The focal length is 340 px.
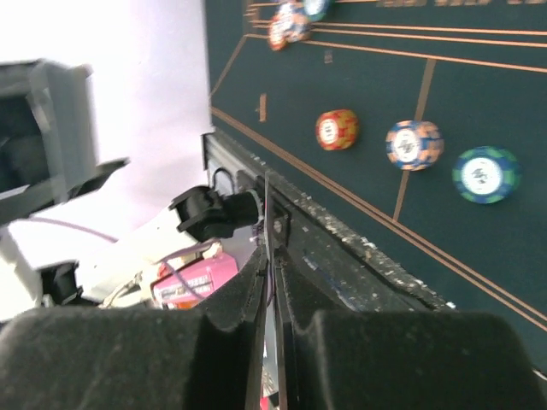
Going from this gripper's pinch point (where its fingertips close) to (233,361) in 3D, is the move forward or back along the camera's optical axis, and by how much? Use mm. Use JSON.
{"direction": "back", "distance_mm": 101}

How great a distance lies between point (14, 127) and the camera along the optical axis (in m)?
0.264

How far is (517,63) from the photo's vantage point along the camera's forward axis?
0.207 m

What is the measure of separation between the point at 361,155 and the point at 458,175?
11.8 cm

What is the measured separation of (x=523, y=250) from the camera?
22.9cm

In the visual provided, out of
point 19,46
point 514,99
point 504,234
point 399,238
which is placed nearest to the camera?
point 514,99

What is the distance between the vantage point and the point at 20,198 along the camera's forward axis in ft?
0.819

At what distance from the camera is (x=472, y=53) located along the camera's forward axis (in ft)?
0.754

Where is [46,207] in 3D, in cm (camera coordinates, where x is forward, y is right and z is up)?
(26.3, -18.1, 0.0)

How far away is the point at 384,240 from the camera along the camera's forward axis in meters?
0.350

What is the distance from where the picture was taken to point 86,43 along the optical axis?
2.056 ft

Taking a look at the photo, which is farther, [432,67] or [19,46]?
[19,46]

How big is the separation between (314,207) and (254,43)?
10.42 inches

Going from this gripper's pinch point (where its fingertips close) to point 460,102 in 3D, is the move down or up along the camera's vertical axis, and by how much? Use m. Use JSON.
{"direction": "up", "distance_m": 0.098}

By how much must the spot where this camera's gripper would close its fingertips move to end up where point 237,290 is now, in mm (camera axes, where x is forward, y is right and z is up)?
(-57, -9, -3)

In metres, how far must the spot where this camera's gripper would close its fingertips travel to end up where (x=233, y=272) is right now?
0.713

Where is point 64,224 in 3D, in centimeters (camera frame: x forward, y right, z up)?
(75.8, -47.8, -3.6)

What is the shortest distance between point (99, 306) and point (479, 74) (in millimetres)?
592

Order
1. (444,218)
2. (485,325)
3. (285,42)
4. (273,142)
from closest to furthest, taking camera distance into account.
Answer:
1. (485,325)
2. (444,218)
3. (285,42)
4. (273,142)

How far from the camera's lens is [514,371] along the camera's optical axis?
31 mm

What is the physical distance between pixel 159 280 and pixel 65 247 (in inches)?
9.66

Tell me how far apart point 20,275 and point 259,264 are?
0.477m

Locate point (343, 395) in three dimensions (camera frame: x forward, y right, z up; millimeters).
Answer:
(29, 6, -16)

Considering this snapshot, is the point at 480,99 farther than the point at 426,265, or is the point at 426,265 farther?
the point at 426,265

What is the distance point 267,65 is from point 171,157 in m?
0.413

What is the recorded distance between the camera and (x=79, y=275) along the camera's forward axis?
0.532 metres

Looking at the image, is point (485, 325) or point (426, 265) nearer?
point (485, 325)
